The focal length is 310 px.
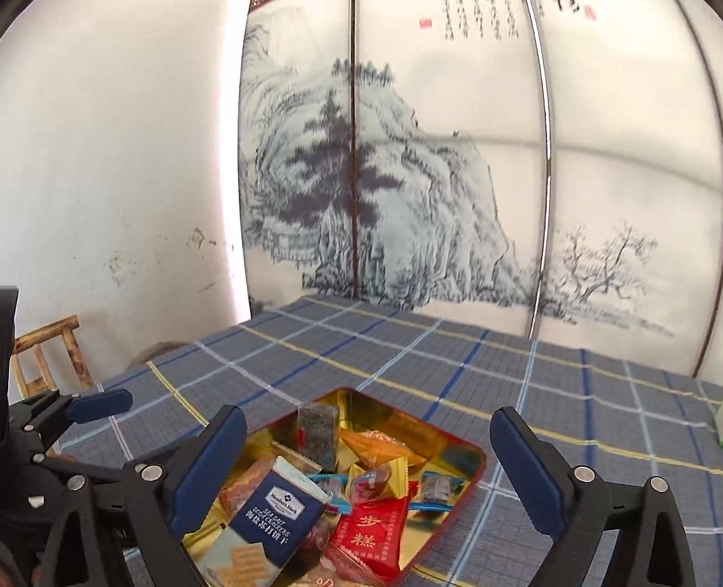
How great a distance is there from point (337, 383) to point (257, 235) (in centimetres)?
77.6

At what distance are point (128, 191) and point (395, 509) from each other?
1.091 metres

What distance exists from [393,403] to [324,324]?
29.4cm

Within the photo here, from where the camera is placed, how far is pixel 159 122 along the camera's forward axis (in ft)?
2.525

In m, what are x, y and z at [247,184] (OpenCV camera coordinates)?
(-0.404, -0.396, 1.001)

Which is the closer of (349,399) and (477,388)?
(349,399)

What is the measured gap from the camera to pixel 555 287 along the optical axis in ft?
2.028

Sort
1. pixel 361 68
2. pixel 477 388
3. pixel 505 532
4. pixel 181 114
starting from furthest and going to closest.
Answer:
pixel 181 114, pixel 361 68, pixel 477 388, pixel 505 532

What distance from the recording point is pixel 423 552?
140 millimetres

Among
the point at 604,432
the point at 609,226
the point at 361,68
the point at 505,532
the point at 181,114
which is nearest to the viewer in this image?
the point at 505,532

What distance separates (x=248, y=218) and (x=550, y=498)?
1.134 m

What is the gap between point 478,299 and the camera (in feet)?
2.390

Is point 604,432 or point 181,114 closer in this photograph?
point 604,432

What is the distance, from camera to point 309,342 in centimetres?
54.7

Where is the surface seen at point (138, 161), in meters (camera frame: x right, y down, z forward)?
(-0.732, -0.457, 0.755)

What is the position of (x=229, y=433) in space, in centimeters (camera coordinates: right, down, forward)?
(-4.4, 4.6, 8.9)

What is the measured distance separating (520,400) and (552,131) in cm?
58.8

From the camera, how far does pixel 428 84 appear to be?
63.4 cm

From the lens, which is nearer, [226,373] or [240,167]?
[226,373]

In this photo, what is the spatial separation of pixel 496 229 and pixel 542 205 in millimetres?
127

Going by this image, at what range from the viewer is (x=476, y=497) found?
223 millimetres

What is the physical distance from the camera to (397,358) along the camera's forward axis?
49.0 centimetres

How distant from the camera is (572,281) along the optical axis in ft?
1.933
